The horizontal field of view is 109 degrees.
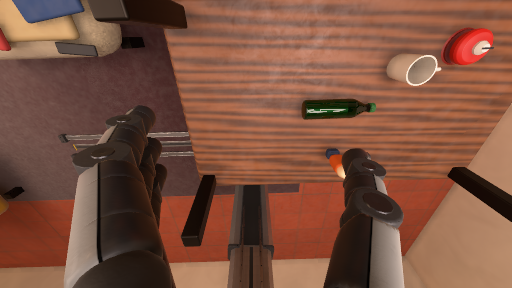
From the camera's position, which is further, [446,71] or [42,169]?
[42,169]

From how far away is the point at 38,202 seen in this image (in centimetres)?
199.8

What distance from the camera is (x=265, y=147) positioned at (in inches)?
28.98

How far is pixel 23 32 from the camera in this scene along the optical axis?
802 mm

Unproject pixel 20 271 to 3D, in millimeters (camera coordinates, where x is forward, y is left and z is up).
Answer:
(2614, 3379, -1830)

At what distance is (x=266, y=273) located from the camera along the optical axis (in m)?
0.774

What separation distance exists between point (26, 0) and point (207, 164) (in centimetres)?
96.9

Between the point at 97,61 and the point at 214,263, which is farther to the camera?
the point at 214,263

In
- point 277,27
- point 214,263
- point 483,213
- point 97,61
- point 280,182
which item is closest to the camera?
point 277,27

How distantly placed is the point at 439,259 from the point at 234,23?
3203mm

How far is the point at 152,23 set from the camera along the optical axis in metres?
0.347

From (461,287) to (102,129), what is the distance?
3.820 metres

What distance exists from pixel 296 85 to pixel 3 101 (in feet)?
7.364

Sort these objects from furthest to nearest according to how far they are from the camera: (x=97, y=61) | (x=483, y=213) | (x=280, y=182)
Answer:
(x=483, y=213), (x=97, y=61), (x=280, y=182)

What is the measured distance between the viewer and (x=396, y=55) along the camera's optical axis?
572mm

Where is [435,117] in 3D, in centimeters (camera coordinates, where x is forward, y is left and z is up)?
(68.0, -67.0, 9.9)

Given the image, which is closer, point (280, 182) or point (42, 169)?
point (280, 182)

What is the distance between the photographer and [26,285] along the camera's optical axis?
2.459m

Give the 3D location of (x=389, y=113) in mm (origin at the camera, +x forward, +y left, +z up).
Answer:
(669, -490, 112)

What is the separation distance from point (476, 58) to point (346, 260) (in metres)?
0.820

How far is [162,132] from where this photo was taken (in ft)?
5.081

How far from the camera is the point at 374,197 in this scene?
0.087 metres

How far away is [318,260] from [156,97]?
9.504ft
